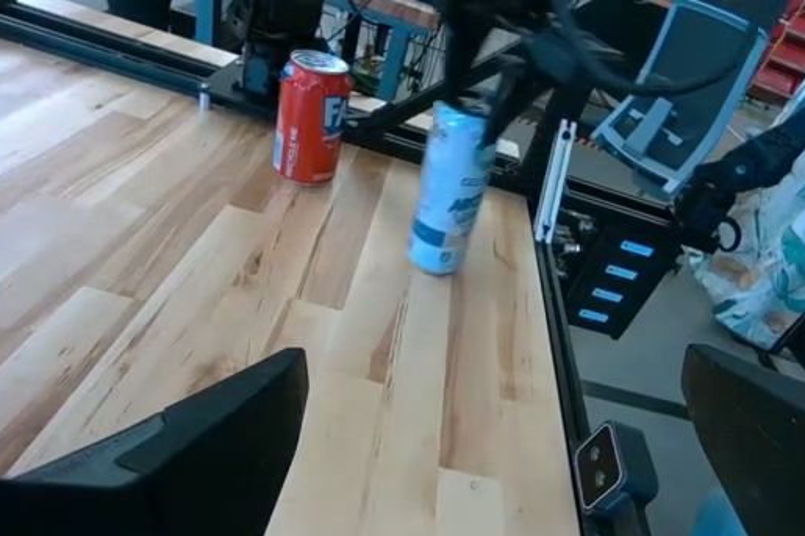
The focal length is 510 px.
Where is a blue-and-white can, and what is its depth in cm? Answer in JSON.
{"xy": [457, 163], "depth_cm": 40.9}
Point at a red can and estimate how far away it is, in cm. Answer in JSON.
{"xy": [314, 91], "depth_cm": 47.2}
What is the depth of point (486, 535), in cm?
30.1
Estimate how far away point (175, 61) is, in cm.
65.2
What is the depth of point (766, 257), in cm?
220.5
